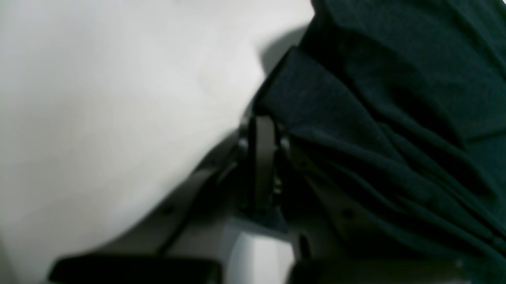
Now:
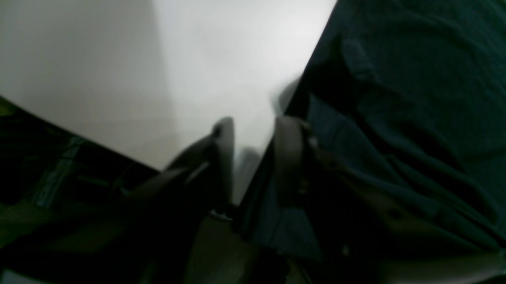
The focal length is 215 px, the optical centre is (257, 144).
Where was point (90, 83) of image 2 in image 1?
out of view
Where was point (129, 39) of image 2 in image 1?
out of view
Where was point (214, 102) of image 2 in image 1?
out of view
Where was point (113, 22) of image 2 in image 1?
out of view
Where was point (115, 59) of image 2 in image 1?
out of view
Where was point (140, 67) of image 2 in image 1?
out of view
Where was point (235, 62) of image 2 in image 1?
out of view
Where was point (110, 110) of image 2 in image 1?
out of view
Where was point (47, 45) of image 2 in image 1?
out of view
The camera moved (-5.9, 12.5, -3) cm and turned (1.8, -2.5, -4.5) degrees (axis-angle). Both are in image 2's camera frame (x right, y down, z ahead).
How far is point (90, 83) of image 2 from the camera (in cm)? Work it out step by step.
Same point in image 1: out of view, so can't triangulate
Depth by eye ≈ 11.9 cm
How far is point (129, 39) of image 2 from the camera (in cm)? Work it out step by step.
Same point in image 1: out of view, so can't triangulate
Depth by eye ≈ 12.4 cm
